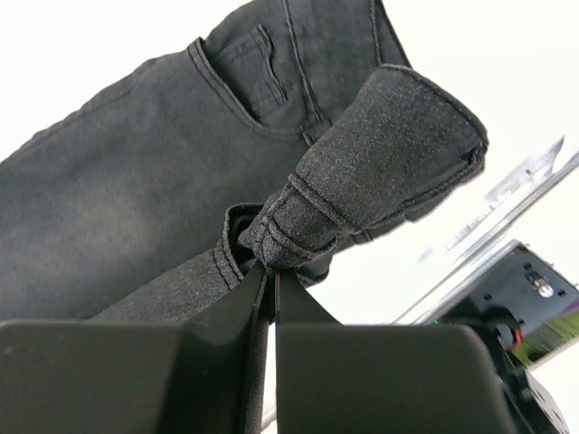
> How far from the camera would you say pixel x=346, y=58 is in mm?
235 mm
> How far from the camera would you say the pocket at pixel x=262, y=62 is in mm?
247 mm
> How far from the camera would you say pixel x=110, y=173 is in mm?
294 mm
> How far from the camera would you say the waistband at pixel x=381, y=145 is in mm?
132 mm
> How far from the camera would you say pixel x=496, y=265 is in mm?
295 mm
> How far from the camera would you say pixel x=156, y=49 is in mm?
256 mm
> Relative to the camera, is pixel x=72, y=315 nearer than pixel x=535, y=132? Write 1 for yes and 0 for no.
0
